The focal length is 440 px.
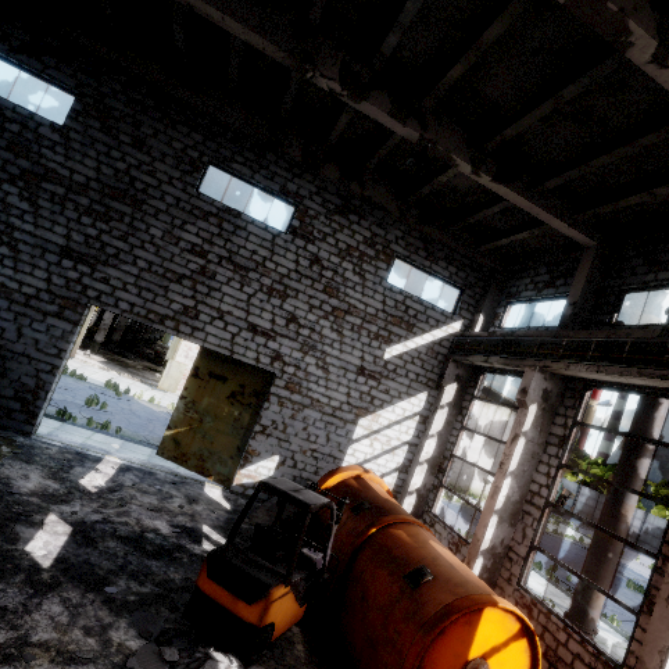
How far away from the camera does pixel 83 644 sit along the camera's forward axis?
224 inches

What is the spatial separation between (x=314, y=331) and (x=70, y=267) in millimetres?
6927

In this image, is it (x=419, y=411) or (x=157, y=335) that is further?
(x=157, y=335)

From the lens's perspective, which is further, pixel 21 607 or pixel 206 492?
pixel 206 492

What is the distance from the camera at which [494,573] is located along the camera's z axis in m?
10.6

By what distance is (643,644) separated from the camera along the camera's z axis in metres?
6.44

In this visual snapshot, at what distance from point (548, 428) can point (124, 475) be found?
11.2 metres

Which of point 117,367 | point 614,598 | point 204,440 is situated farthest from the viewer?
point 117,367

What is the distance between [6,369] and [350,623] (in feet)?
35.4

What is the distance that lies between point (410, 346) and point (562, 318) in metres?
5.07

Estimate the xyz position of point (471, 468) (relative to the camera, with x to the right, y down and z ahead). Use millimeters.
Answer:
(11306, 11084, 35497)

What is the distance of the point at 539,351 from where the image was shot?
36.3 feet

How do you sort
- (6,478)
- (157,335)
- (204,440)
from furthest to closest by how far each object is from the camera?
(157,335) > (204,440) > (6,478)

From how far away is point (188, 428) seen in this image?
47.7 feet

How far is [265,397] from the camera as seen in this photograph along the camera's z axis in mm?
14113

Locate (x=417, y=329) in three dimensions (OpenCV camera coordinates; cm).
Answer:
(286, -14, 1514)

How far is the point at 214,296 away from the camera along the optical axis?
13.5 m

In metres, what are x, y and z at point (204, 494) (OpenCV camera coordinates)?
(-3.67, 4.59, 12.66)

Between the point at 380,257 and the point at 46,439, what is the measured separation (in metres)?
11.1

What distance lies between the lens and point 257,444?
1377cm

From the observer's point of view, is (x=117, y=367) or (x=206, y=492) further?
(x=117, y=367)

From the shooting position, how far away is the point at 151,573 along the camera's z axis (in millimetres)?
7799

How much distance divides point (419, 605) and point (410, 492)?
27.8 feet
